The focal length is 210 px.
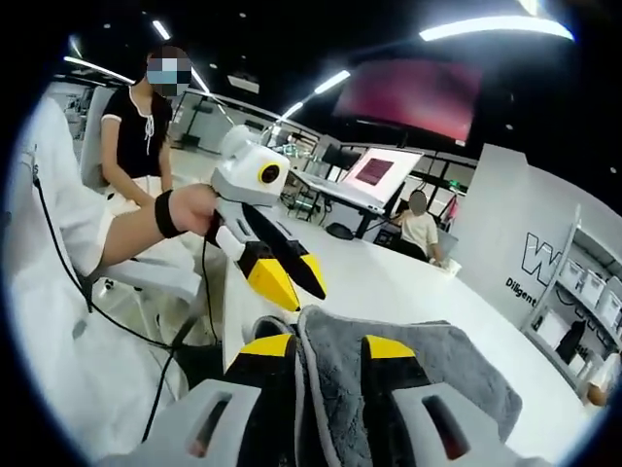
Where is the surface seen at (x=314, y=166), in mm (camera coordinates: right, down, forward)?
(-198, -1909, 4908)

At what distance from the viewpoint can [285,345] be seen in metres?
0.090

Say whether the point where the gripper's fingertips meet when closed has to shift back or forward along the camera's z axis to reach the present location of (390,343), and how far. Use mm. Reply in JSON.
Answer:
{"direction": "back", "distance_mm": 34}

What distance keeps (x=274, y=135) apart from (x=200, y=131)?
232.3 centimetres

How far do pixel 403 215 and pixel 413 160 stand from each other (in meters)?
1.693

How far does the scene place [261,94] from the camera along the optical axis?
4203 millimetres

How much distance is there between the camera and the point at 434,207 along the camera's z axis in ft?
11.147

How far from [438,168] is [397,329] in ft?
13.793

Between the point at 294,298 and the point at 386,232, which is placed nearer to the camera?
the point at 294,298

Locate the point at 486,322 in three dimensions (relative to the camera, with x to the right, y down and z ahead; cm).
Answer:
(54.9, 26.6, 48.5)

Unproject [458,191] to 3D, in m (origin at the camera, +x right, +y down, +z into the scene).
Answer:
(2.425, -0.926, 3.006)

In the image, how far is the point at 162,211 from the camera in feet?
0.649

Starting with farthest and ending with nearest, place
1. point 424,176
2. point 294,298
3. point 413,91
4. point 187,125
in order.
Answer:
point 187,125
point 424,176
point 413,91
point 294,298

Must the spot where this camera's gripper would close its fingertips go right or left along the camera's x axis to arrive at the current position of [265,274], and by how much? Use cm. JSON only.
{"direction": "left", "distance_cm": 5.8}

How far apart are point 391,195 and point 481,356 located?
1.644 feet

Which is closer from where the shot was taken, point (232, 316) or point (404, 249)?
point (232, 316)

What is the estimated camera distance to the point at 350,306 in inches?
11.41

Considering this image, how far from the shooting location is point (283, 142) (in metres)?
5.405

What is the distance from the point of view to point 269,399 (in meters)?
0.052

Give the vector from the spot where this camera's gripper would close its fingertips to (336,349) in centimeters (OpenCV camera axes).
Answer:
(0.1, 3.9, 3.7)

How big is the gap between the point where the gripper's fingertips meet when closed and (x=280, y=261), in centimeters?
10.2

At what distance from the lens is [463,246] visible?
2.270 m

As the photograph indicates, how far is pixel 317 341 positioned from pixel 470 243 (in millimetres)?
2814

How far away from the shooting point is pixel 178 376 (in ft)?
0.603

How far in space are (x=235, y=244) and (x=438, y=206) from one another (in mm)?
3929

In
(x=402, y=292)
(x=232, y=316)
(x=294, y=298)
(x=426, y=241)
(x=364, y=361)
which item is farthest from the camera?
(x=426, y=241)

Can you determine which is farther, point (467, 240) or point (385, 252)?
point (467, 240)
